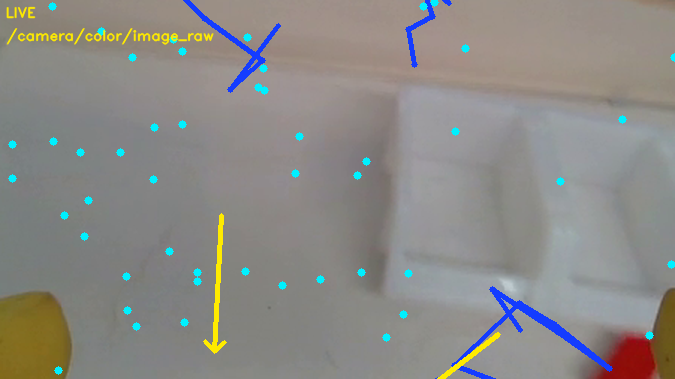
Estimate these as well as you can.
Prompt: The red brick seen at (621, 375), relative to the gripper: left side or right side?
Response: Right.

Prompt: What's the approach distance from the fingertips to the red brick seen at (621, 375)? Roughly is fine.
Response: 21 centimetres.

